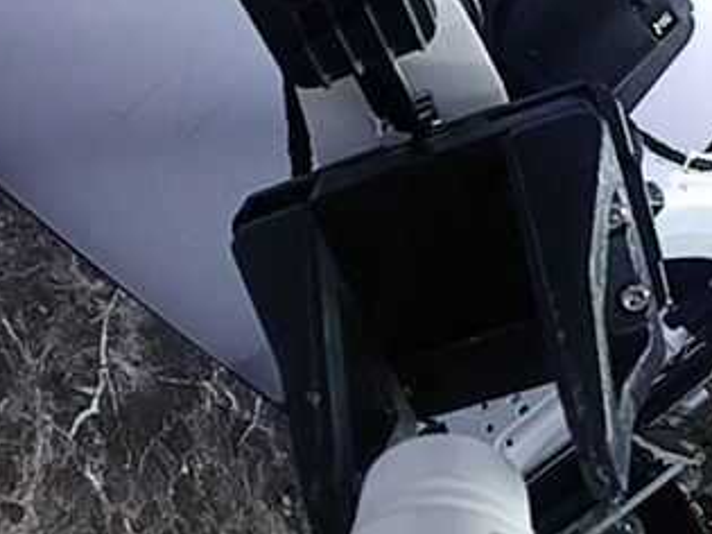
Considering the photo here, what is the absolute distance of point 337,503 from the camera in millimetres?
124

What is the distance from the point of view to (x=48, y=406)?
50.0 cm

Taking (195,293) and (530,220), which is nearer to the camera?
(530,220)

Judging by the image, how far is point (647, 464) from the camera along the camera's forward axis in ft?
2.927

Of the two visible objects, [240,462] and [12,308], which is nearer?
[12,308]

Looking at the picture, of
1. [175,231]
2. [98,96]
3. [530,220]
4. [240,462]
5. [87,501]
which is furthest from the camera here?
[175,231]

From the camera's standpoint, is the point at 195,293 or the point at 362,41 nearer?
the point at 362,41

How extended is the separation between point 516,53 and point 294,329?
13.3cm

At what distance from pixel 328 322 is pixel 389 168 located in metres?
0.041

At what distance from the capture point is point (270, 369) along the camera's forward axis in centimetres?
81.0

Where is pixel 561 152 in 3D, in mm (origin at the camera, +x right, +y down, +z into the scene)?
(42, -23, 152)

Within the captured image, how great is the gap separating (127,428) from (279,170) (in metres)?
0.284

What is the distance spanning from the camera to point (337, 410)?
0.136 meters

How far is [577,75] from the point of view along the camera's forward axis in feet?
0.772

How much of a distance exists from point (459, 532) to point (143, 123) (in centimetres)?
64.8

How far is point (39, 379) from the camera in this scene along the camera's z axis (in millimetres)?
512

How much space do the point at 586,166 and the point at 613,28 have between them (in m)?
0.104

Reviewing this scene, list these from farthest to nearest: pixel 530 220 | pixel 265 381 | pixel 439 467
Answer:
pixel 265 381 > pixel 530 220 > pixel 439 467

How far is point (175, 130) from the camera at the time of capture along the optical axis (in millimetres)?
694

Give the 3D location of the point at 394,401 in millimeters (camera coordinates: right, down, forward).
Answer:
(9, 33, 186)

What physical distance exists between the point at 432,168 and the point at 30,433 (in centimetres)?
39.7

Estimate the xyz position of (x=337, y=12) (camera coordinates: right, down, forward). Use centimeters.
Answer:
(-0.4, -5.2, 15.2)

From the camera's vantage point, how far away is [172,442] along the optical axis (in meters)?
0.579
